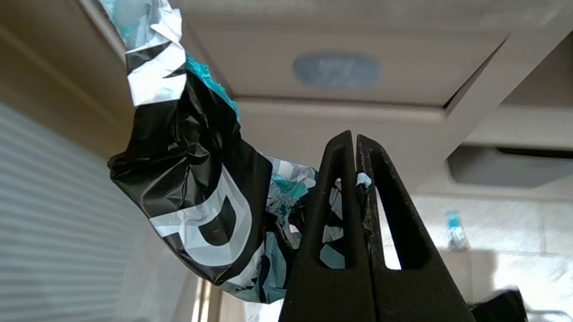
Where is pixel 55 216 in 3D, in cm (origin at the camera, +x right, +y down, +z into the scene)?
(-23.3, 5.6, 42.8)

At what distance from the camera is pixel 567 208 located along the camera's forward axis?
104.2 centimetres

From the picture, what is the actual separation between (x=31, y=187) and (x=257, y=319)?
73.7 cm

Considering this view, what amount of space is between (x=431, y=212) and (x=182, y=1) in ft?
3.11

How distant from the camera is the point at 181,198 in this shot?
11.6 cm

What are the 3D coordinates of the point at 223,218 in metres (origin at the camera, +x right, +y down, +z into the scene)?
(-0.019, 0.017, 0.123)

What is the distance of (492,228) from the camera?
1.05 m

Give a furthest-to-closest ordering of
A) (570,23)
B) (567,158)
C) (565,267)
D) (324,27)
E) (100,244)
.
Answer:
(565,267)
(567,158)
(100,244)
(324,27)
(570,23)

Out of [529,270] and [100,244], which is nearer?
[100,244]

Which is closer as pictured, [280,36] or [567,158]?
[280,36]

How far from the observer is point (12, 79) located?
0.34m

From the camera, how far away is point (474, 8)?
0.898ft

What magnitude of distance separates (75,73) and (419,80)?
0.36 meters

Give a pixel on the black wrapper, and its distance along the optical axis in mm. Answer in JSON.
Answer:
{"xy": [194, 184], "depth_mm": 117}

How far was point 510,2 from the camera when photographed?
0.27 metres

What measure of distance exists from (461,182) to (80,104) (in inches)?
35.13

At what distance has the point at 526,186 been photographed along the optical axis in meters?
0.99

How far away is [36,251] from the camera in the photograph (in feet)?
1.33
